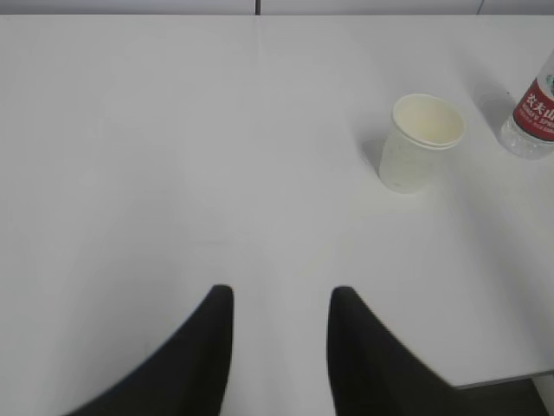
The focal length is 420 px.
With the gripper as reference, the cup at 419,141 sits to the right.
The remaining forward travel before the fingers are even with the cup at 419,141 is 27.6 centimeters.
